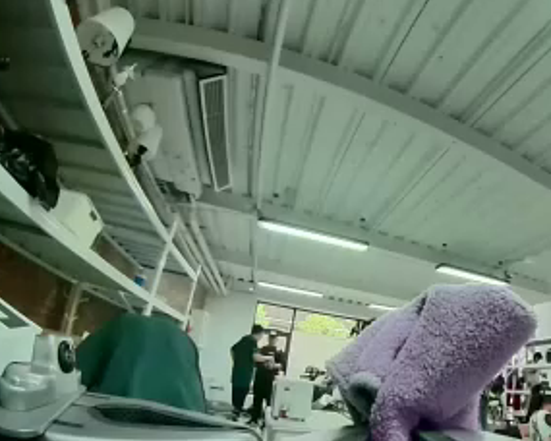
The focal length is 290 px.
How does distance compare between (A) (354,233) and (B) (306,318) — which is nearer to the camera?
(A) (354,233)

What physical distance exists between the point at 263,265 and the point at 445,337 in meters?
5.36

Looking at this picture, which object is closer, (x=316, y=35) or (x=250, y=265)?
(x=316, y=35)

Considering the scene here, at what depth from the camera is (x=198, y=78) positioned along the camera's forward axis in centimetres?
205.1

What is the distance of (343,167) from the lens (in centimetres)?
291.2

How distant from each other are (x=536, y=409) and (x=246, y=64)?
514.4 cm

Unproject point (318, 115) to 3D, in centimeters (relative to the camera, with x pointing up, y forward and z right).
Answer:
(88.5, 245.5, 31.5)

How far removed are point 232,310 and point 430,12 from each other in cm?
554.5

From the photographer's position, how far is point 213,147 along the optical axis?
8.752 feet

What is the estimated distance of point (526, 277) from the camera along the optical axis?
3455 mm

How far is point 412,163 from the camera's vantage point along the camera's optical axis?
99.98 inches

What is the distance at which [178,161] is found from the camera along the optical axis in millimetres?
2863

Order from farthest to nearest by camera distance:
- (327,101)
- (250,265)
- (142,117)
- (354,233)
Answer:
(250,265) > (354,233) > (327,101) > (142,117)

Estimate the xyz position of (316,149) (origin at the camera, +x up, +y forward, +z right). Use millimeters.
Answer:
(676, 2825, 361)

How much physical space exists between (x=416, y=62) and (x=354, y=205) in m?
1.91

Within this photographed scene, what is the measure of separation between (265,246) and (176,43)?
341.6cm

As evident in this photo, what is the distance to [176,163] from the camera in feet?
9.51

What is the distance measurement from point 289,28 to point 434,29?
0.92 metres

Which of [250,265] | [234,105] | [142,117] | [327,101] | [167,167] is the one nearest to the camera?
[142,117]

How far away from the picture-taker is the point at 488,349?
0.252 feet

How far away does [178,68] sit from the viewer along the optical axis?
2.08 metres

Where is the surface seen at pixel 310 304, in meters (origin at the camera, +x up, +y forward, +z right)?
(-1.592, 5.460, 0.608)
